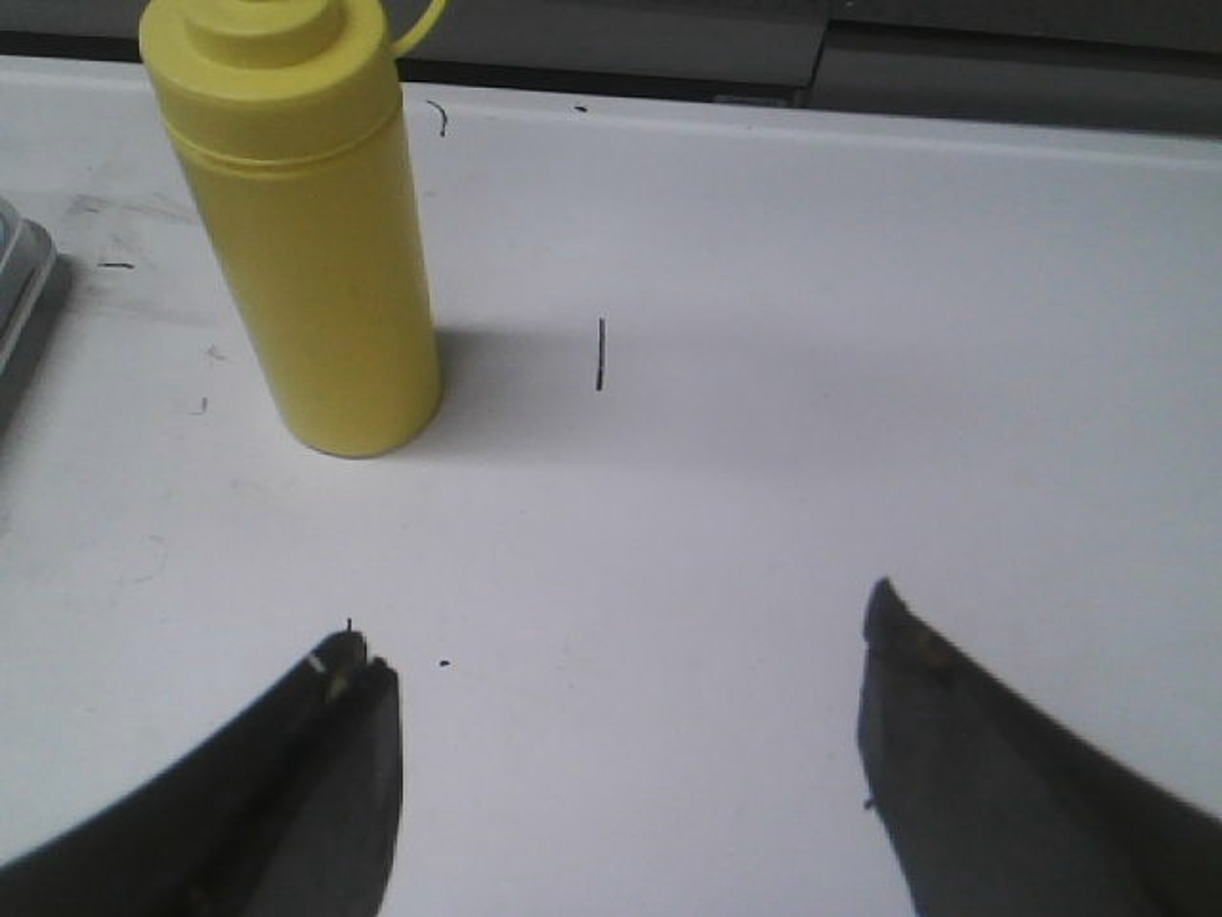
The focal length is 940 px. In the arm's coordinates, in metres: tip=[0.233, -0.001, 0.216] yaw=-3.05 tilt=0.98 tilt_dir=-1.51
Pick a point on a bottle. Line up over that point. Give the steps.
Bottle: at (277, 90)
Going straight down, the gripper lands: below the image
Error right in the image ≈ -0.079 m
Error up in the image ≈ 0.158 m
Image right, in the arm's axes = (cos(yaw), sin(yaw)) = (cos(-3.05), sin(-3.05)) = (-0.996, -0.091)
Image up, in the arm's axes = (-sin(yaw), cos(yaw)) = (0.091, -0.996)
Move = error right × image right + error up × image up = -0.079 × (-0.996, -0.091) + 0.158 × (0.091, -0.996) = (0.093, -0.150) m
New position = tip + move = (0.233, -0.001) + (0.093, -0.150) = (0.326, -0.151) m
Distance to move = √(0.093² + (-0.150)²) = 0.176 m
Lined up before the move (within 0.02 m)? 0.176 ≥ 0.02, so no
